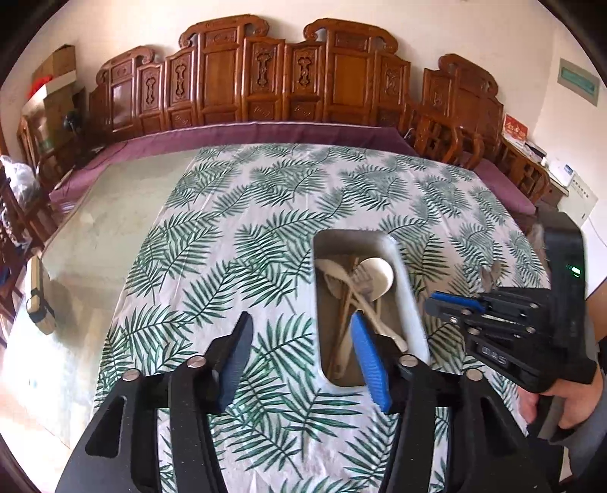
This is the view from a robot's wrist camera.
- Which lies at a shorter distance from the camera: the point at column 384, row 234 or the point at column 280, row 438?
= point at column 280, row 438
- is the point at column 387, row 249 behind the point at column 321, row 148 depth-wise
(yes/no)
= No
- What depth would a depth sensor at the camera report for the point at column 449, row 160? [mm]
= 732
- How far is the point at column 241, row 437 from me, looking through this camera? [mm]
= 191
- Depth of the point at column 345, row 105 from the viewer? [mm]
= 1054
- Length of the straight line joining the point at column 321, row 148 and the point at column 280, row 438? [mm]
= 666
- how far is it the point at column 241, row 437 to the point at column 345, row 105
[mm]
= 1369
